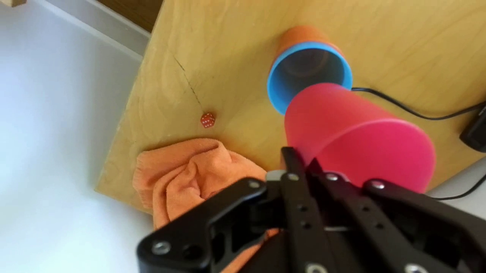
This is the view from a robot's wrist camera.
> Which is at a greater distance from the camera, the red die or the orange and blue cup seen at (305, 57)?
The red die
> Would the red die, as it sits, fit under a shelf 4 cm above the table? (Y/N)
Y
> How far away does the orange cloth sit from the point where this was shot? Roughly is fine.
About 45 cm
